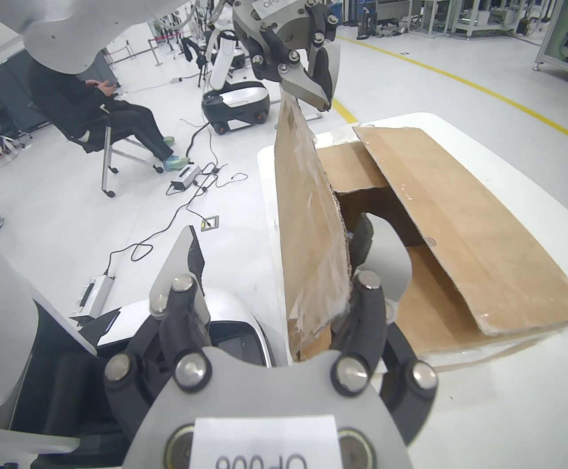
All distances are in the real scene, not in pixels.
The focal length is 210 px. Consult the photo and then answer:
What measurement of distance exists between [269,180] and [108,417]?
686mm

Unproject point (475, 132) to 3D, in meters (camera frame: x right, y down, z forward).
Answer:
(1.495, -0.698, 1.479)

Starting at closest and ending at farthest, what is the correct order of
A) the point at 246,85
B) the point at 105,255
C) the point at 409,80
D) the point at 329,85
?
the point at 329,85 → the point at 105,255 → the point at 246,85 → the point at 409,80

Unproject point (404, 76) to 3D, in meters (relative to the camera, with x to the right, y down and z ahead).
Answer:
(1.464, -1.706, 2.307)

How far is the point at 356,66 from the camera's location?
2.753 m

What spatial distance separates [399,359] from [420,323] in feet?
0.414

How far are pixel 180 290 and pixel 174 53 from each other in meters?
5.500

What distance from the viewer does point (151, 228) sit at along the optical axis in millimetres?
1415

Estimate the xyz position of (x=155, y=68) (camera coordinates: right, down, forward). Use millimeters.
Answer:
(-2369, -3085, 3998)

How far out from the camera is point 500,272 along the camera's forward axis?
16.0cm

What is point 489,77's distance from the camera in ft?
6.540

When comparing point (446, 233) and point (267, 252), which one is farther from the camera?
point (267, 252)

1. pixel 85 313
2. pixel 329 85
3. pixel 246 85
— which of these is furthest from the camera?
pixel 246 85

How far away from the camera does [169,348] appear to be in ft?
0.212

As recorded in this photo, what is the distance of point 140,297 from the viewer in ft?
3.596

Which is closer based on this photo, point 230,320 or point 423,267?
point 423,267

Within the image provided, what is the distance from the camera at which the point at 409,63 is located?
8.306ft

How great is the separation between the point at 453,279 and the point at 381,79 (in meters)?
3.002

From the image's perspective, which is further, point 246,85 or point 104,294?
point 246,85

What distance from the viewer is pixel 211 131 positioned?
2.133 meters

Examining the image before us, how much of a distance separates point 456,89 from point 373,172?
264.8 cm

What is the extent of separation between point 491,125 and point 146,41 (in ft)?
18.670

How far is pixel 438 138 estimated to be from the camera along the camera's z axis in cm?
56.1
